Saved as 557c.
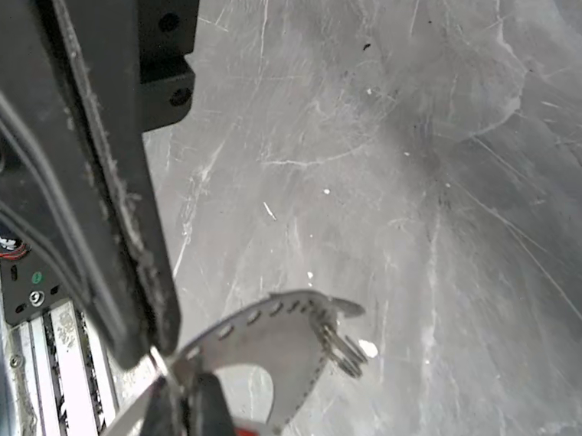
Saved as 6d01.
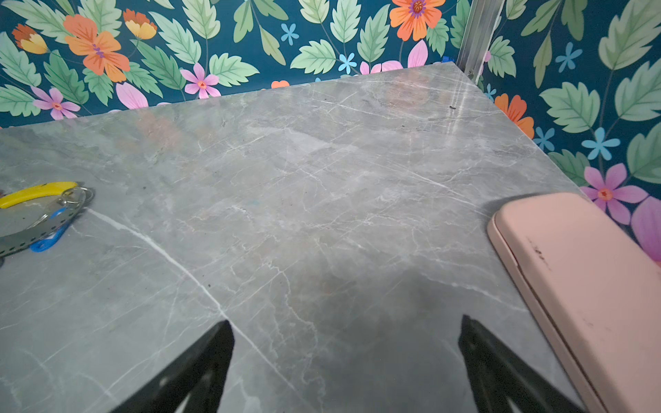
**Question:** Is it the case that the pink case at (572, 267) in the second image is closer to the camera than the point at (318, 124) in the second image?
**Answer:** yes

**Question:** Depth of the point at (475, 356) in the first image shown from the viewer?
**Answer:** 401 mm

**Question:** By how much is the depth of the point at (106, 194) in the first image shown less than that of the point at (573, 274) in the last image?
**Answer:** 54 mm

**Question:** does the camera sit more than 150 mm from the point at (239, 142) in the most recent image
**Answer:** yes

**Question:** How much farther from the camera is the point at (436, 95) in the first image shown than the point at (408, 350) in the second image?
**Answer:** 333 mm

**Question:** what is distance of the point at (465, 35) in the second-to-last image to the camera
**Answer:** 502 mm

